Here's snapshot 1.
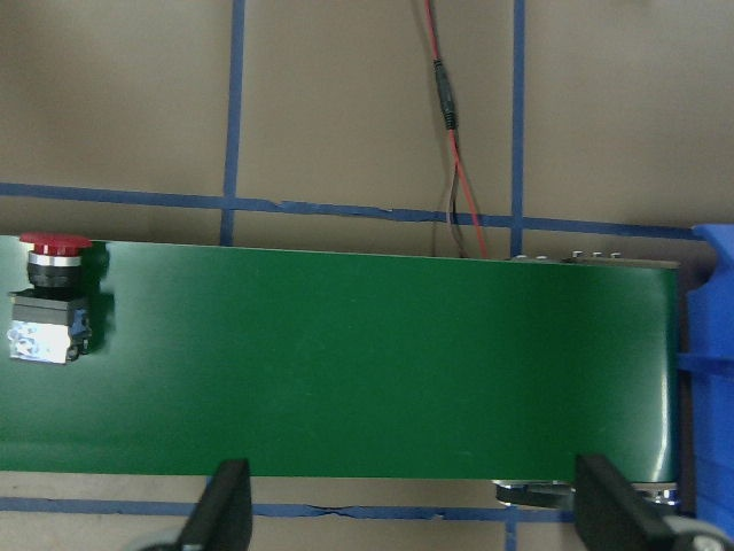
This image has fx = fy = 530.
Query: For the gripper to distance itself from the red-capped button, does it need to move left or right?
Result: right
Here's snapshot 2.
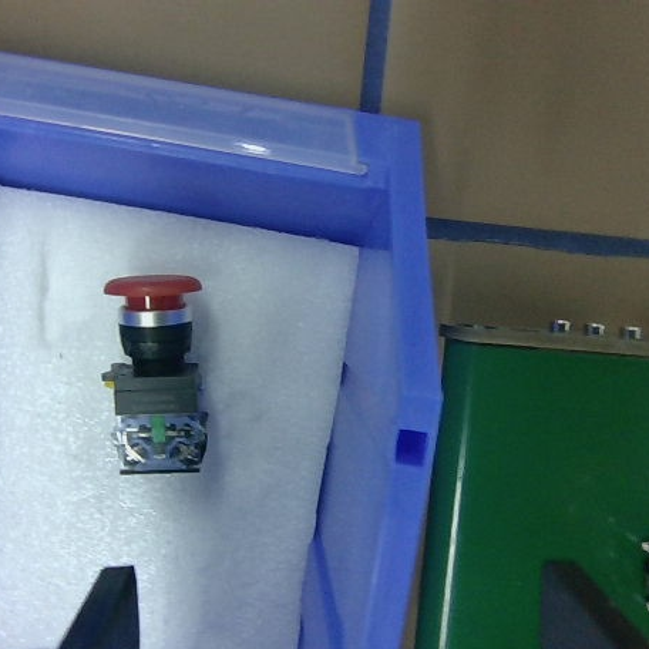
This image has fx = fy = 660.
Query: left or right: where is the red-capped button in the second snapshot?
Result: left
